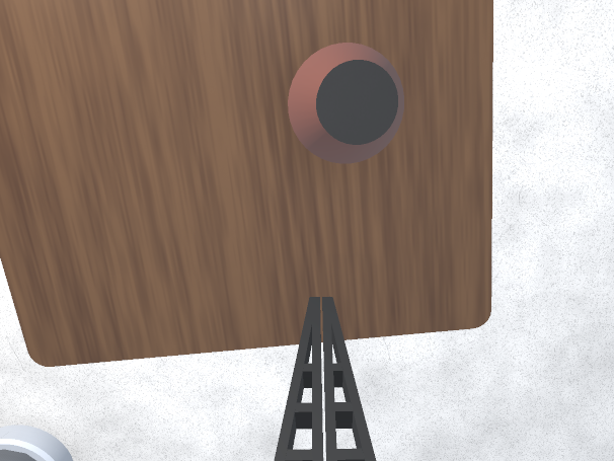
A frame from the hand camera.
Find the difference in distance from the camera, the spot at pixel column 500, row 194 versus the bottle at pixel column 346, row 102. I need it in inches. Around 7.1 inches
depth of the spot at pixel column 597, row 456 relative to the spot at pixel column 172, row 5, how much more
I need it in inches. Around 3.7 inches
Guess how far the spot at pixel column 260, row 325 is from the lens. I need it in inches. Around 14.7 inches
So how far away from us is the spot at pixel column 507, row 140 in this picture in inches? Around 13.1 inches
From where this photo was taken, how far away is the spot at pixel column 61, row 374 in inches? Around 15.2 inches
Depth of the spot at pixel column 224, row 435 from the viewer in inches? Around 15.8 inches
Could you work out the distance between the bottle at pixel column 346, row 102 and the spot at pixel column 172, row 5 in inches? Around 8.4 inches
